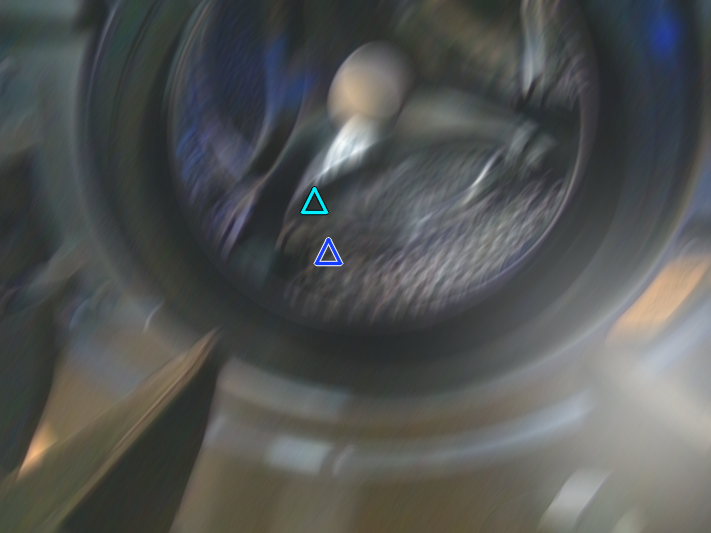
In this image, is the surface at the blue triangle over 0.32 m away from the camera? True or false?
True

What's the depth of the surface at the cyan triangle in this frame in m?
0.742 m

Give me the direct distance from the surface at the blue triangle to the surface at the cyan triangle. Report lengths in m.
0.090 m

